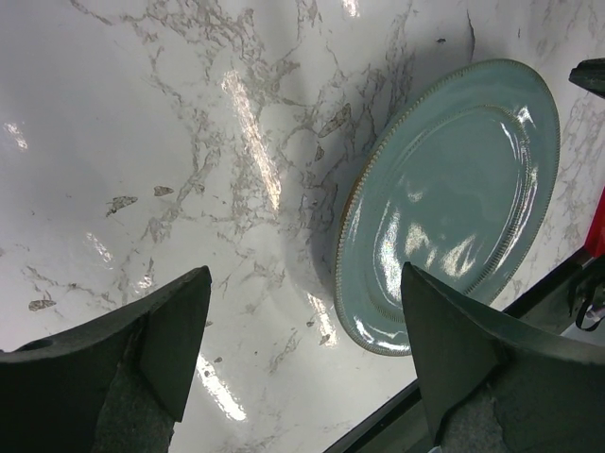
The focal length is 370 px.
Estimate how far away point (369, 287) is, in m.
0.26
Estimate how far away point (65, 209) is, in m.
0.17
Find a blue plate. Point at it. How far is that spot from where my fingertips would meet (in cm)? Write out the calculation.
Where the fingertips would meet: pixel (303, 274), depth ≈ 14.9 cm
Blue plate: pixel (450, 195), depth ≈ 27.6 cm
Ahead = object depth - fingertip depth = 27.6 - 14.9 = 12.7 cm
Right of the fingertips ≈ 10.8 cm
Down from the fingertips ≈ -4.2 cm
Distance = √(ahead² + right² + down²) = √(12.7² + 10.8² + (-4.2)²) = 17.2 cm
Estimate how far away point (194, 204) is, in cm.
19.7
